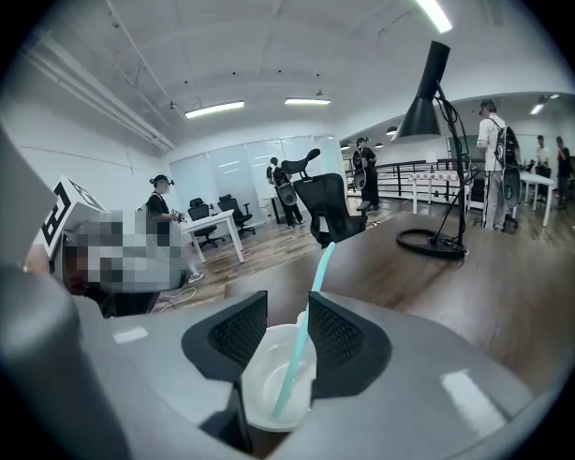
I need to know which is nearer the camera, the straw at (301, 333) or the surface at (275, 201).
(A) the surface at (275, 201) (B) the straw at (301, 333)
(B) the straw at (301, 333)

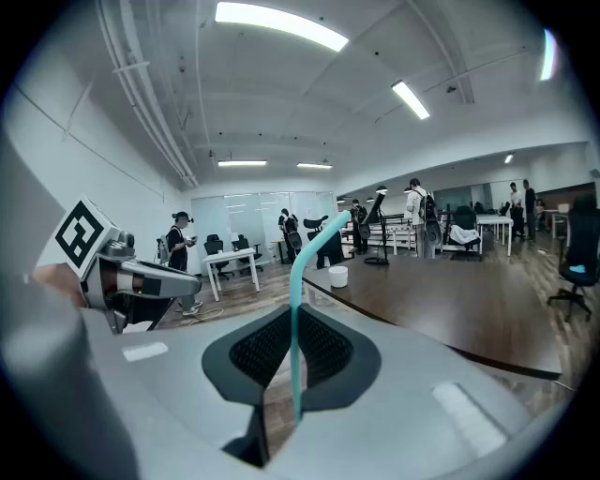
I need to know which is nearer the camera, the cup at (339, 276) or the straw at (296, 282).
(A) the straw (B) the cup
(A) the straw

